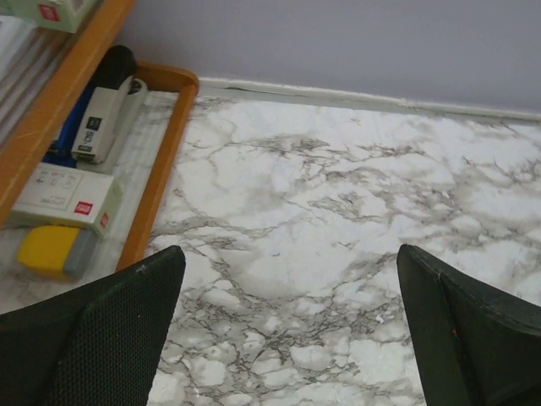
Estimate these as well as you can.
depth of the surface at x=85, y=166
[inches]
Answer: It's 15.7 in away.
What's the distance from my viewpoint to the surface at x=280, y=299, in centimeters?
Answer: It's about 36.9 cm away.
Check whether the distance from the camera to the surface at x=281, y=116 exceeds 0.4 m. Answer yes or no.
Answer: yes
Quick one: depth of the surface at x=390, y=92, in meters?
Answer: It's roughly 0.554 m from the lens.
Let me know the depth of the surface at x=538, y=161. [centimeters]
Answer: It's about 52.9 cm away.
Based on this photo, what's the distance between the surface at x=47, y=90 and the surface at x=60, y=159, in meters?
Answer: Around 0.137 m, point to point.
